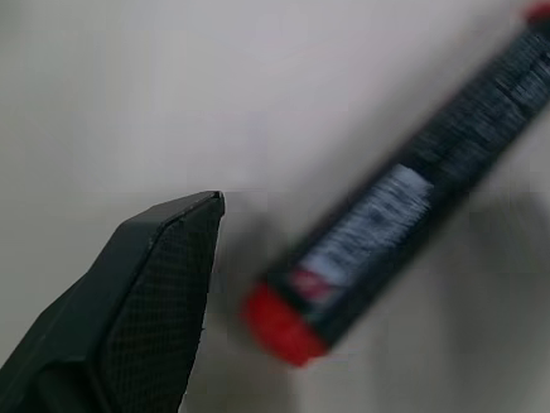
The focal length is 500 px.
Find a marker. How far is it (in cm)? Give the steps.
Location: (449, 153)
Edges: (419, 126), (478, 185)
Apparent size = sqrt((478 - 419)^2 + (185 - 126)^2) = 83 px
True size ≈ 1.7 cm
Distance from the camera = focal length * true size / apparent size = 500 * 1.7 / 83 = 10.2 cm
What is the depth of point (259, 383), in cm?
9.5
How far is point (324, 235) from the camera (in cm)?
9.1
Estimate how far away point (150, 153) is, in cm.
10.6
